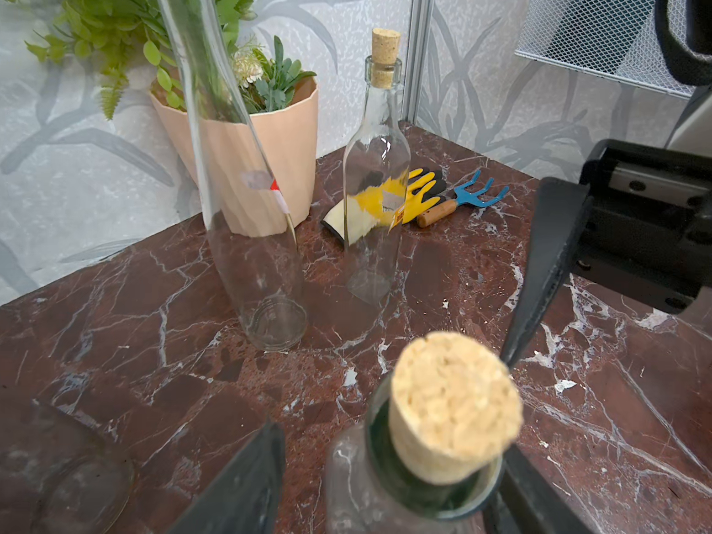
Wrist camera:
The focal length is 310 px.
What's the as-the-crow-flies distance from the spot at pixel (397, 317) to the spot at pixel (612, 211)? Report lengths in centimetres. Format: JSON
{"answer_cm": 28.1}
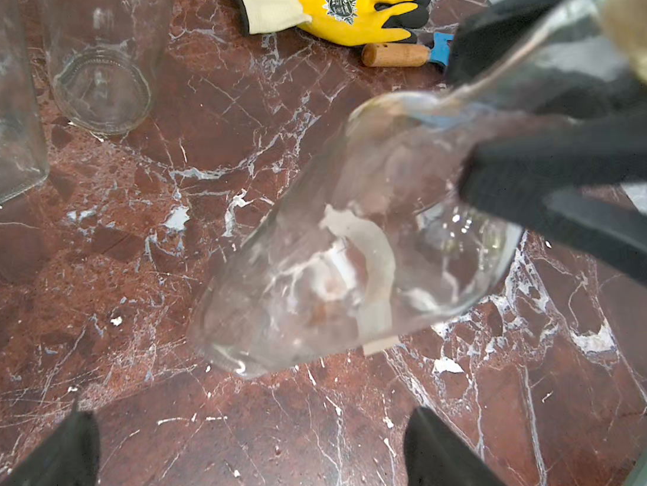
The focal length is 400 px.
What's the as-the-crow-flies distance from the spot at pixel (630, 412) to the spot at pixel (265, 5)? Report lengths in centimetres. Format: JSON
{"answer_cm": 49.8}
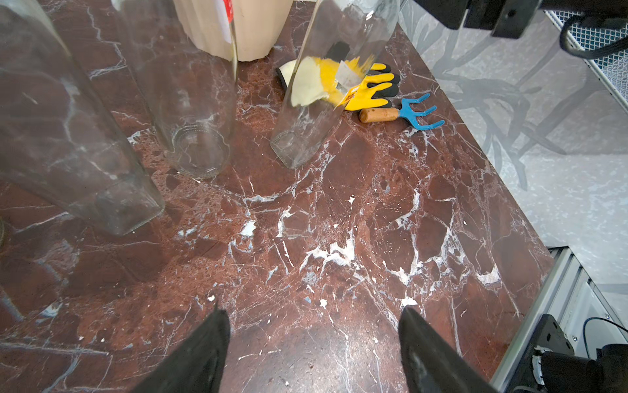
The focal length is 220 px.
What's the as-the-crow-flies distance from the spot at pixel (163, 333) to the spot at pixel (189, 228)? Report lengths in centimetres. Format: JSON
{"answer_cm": 9.5}
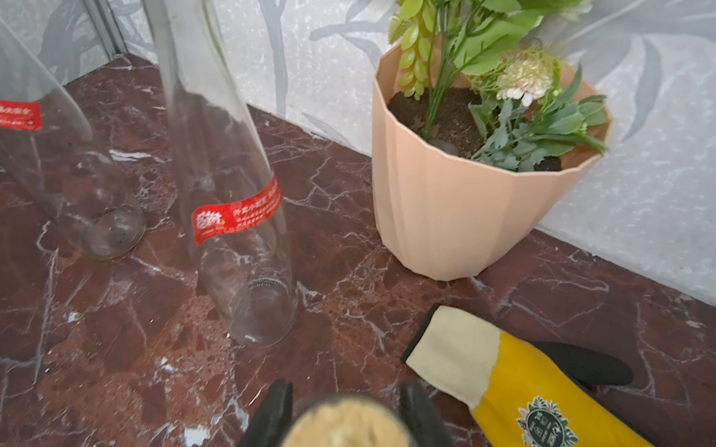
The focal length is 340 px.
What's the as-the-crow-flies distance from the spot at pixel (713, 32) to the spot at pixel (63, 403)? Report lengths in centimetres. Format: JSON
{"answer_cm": 62.0}
